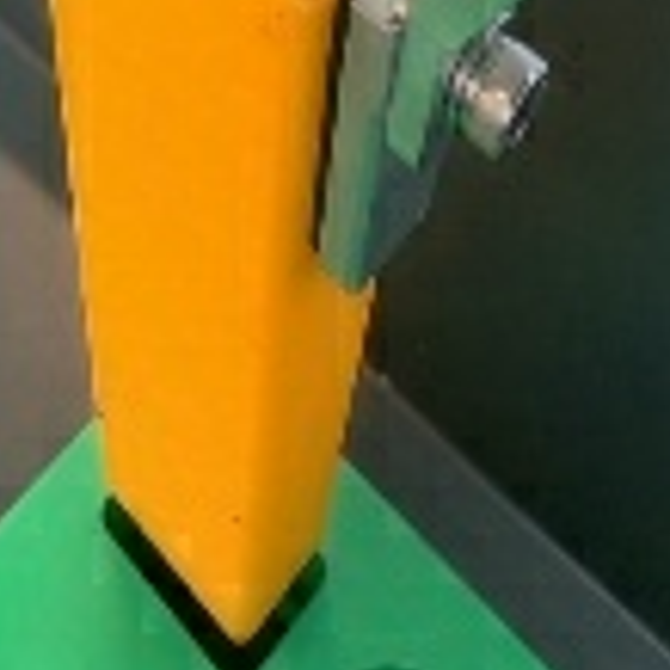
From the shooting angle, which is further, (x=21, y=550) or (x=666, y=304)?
(x=666, y=304)

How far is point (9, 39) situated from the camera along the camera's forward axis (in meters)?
0.40

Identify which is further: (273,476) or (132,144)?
(273,476)

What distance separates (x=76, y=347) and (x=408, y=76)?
24.0cm

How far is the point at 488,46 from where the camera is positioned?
0.363ft

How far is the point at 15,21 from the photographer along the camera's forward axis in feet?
1.29

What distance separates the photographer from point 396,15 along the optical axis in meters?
0.11

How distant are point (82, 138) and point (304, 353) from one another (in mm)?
45

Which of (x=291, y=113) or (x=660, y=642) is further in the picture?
(x=660, y=642)

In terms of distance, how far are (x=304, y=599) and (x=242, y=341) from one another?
112 millimetres

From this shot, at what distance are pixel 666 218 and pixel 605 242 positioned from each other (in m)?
0.02

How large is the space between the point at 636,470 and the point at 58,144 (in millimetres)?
228

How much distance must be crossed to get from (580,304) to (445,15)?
18.5 centimetres

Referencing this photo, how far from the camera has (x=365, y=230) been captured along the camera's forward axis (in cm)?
12.6

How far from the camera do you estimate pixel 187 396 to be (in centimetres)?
17.4

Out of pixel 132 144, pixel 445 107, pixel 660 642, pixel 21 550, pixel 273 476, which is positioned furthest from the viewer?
pixel 660 642

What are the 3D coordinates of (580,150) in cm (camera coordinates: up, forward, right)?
(3.7, 26.8, 6.4)

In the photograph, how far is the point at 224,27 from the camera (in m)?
0.11

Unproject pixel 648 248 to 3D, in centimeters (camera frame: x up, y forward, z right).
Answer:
(1.7, 26.6, 8.0)

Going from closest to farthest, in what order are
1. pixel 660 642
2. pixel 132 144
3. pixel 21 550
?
pixel 132 144 → pixel 21 550 → pixel 660 642

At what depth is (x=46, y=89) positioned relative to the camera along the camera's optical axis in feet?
1.26

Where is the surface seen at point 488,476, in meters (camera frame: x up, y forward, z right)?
(-0.034, 0.321, 0.048)

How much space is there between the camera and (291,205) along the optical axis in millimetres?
129
